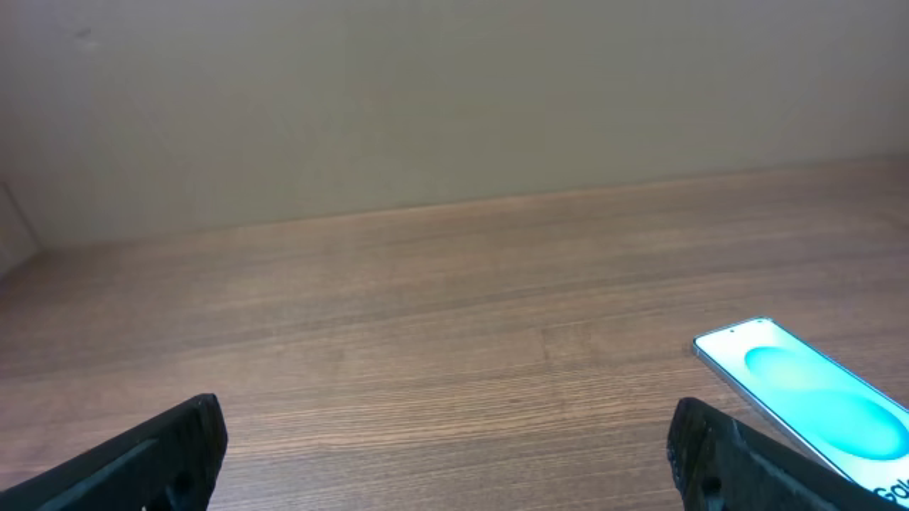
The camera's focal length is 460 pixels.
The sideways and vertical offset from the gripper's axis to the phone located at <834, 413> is 23.4 cm right and 13.8 cm down.
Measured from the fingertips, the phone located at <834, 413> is 30.5 cm away.
